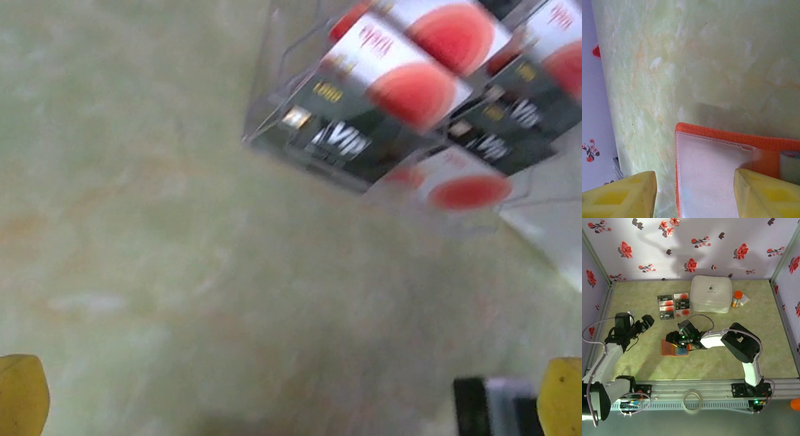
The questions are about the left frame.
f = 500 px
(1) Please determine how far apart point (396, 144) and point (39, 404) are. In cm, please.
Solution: 22.4cm
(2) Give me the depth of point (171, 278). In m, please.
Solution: 0.226m
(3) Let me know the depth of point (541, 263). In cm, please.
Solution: 45.4cm
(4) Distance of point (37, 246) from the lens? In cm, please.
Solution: 19.1cm
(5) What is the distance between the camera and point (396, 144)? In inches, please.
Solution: 10.9in
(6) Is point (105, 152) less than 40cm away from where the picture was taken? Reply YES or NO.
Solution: YES
